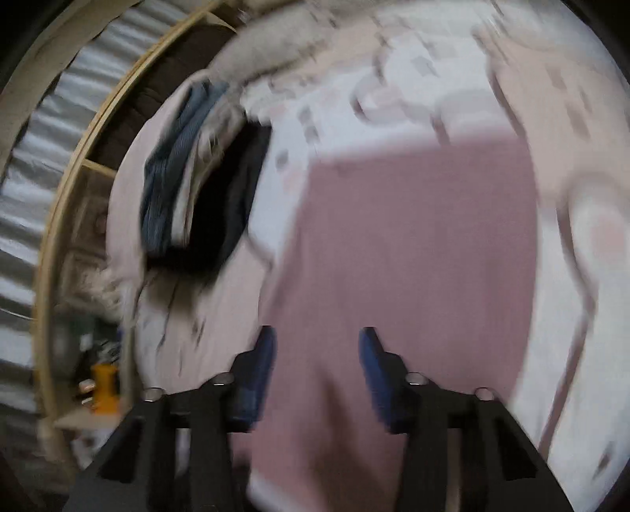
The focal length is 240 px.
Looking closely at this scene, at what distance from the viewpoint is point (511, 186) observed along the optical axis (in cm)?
10.2

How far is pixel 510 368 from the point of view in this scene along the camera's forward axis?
86 mm

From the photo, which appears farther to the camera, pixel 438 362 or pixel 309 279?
pixel 309 279

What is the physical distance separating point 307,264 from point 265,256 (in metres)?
0.054

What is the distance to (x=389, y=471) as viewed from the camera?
0.106m

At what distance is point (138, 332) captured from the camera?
1.518 feet

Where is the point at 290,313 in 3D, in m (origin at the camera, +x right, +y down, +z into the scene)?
(-0.020, 0.034, 0.187)

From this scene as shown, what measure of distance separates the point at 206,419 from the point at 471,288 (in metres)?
0.132

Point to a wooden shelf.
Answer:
(71, 243)

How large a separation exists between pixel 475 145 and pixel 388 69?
0.145 meters

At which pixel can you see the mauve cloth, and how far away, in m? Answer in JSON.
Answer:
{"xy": [413, 243], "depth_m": 0.139}

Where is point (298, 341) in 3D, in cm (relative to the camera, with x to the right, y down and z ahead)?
(-1.3, 5.3, 17.6)

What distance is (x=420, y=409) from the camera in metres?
0.063

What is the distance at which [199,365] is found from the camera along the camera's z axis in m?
0.247

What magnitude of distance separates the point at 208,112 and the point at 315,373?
1.074 ft

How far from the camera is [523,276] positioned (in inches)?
3.61

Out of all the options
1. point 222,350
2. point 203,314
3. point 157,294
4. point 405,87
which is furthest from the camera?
point 157,294

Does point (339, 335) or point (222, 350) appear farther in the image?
point (222, 350)

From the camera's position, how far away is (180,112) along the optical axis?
228mm
